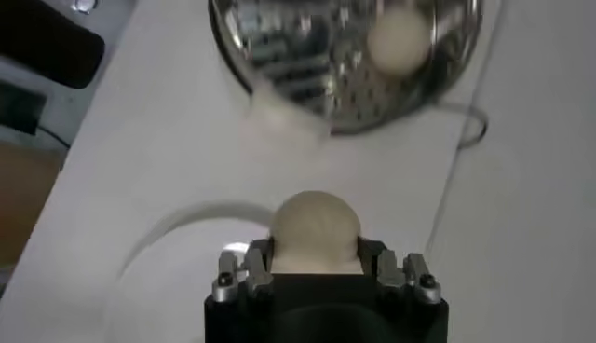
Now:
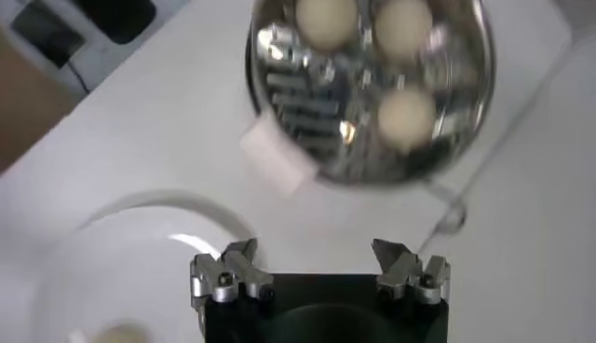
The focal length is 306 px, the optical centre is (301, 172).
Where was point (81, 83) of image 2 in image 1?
[59, 141]
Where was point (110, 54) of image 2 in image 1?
[76, 101]
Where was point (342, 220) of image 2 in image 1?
[366, 172]
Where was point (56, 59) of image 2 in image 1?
[26, 129]
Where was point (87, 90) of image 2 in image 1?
[67, 145]
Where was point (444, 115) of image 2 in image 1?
[436, 21]
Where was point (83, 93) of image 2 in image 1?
[65, 149]
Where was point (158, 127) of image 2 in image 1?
[155, 148]
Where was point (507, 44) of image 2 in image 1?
out of view
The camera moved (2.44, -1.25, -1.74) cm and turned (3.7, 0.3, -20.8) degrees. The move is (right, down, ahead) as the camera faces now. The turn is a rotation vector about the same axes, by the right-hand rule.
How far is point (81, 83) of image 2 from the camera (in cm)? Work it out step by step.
Same point in image 1: (59, 141)
Lens distortion: small
Corrected for the turn = (59, 141) rotated by (-3.7, -0.3, 20.8) degrees = (83, 77)
Shift in y = 77 - 83 = -6 px, too small to triangulate
Depth ≈ 89.3 cm
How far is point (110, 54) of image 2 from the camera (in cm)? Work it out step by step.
Same point in image 1: (76, 101)
Lens distortion: small
Corrected for the turn = (76, 101) rotated by (-3.7, -0.3, 20.8) degrees = (114, 47)
Shift in y = 47 - 54 = -7 px, too small to triangulate
Depth ≈ 88.9 cm
